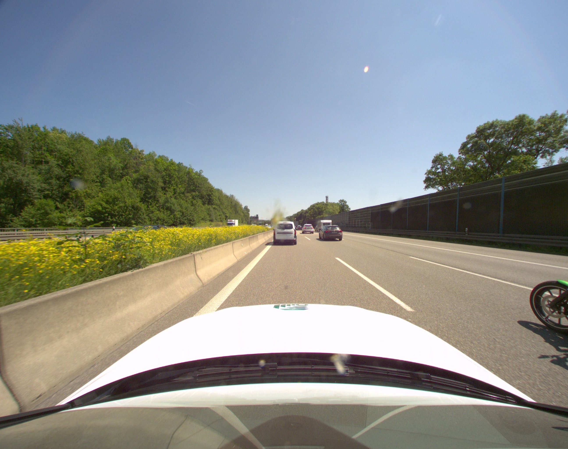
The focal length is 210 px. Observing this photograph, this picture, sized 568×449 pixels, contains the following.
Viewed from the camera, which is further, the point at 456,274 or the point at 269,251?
the point at 269,251

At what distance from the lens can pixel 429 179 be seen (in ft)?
149

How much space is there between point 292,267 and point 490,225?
17.7 meters

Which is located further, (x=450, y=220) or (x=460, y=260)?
(x=450, y=220)

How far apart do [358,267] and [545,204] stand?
568 inches

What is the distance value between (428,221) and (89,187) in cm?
5684

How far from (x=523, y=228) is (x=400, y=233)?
1349cm

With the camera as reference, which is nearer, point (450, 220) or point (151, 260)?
point (151, 260)

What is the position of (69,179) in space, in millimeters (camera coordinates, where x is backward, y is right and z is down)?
(-42231, -43353, -8515)

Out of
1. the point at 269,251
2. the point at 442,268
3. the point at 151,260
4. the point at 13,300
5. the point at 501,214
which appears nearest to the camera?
the point at 13,300

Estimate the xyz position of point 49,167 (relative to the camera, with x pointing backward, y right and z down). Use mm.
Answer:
(-39400, -44272, -10151)

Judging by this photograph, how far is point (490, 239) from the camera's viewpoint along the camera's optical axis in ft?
48.6

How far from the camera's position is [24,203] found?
1270 inches

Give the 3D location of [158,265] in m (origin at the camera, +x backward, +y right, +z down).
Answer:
(-3.82, -2.32, 0.76)

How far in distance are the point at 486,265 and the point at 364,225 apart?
36.1m

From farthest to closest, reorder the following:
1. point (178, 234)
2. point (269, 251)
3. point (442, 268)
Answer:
1. point (269, 251)
2. point (442, 268)
3. point (178, 234)

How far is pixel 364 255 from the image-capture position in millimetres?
10601

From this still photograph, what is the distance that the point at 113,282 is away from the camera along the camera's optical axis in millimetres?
2859

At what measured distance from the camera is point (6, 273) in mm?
2295

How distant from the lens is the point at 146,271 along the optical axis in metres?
3.51

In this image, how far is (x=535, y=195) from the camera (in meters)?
13.4

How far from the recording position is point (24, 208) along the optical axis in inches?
1262

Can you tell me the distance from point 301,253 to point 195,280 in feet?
22.2
